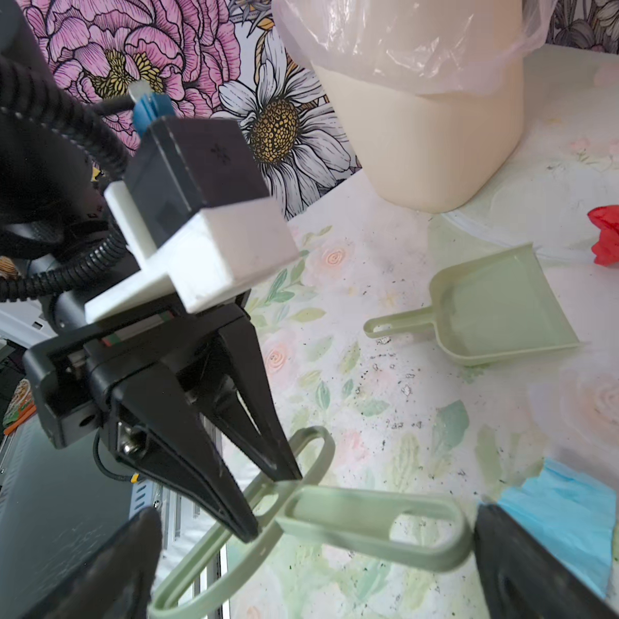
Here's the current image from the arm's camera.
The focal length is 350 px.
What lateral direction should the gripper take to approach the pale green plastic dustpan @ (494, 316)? right
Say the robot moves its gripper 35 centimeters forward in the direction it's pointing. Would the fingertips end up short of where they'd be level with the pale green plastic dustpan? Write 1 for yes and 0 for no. 0
